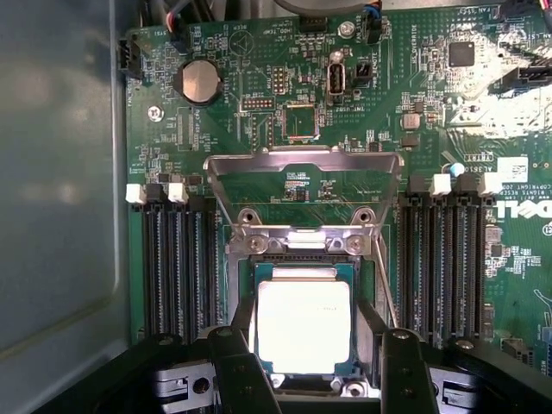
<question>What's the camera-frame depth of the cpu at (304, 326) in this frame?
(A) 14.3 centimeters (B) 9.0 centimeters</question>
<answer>A</answer>
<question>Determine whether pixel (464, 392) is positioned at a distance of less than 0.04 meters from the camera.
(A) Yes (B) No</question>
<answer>B</answer>
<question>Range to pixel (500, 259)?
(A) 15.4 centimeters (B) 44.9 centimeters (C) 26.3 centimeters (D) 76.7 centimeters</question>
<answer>A</answer>
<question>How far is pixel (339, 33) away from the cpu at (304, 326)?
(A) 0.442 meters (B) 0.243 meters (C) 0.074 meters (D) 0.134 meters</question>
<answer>D</answer>
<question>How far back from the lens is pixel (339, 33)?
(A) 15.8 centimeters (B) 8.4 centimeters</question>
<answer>A</answer>
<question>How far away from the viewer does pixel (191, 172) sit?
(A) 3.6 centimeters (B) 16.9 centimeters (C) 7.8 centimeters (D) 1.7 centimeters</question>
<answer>B</answer>
